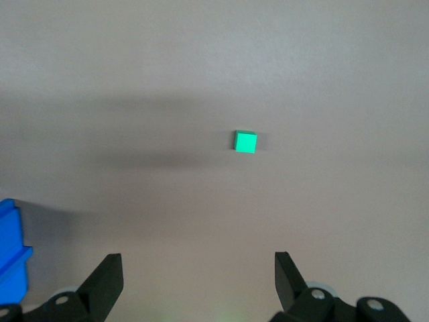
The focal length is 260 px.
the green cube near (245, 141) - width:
4.0 centimetres.
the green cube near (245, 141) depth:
48.1 centimetres.
